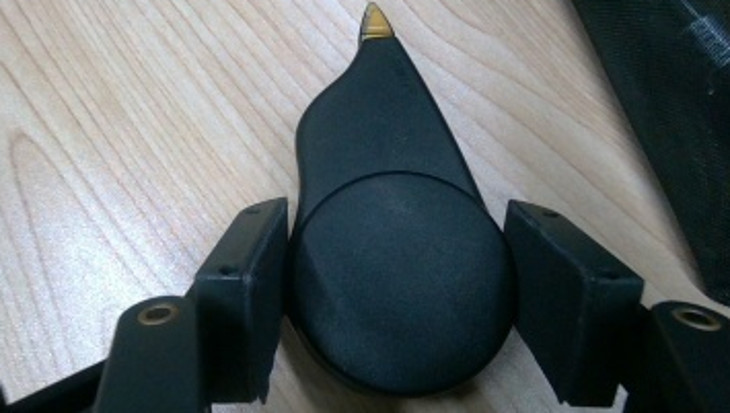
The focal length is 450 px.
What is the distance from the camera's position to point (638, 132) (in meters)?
0.122

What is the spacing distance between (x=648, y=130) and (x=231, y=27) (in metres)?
0.121

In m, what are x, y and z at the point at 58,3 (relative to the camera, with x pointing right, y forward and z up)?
(-0.097, 0.139, 0.065)

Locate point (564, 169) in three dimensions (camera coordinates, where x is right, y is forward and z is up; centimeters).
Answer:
(5.3, 12.1, 1.0)

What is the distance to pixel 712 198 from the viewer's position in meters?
0.103

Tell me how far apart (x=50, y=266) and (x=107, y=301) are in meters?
0.018

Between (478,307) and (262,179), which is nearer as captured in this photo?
(478,307)

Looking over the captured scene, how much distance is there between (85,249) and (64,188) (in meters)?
0.019

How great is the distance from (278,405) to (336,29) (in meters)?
0.106

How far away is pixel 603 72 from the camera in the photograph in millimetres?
134

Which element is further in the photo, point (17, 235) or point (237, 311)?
point (17, 235)

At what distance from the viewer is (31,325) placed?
10.1cm

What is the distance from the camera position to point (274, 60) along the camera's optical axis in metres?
0.132

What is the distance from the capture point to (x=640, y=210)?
0.117 metres

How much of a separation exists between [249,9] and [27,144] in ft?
0.246

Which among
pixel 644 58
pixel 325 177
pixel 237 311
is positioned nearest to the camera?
pixel 237 311

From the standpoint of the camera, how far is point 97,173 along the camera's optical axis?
11.7 cm

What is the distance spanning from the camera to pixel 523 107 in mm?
128

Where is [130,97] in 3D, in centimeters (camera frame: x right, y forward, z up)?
(-6.7, 12.6, 3.1)

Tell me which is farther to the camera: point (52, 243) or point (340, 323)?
point (52, 243)

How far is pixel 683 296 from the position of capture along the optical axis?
10.9 centimetres

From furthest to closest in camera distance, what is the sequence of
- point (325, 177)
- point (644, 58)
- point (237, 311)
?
point (644, 58) → point (325, 177) → point (237, 311)

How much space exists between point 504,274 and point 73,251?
4.01 inches
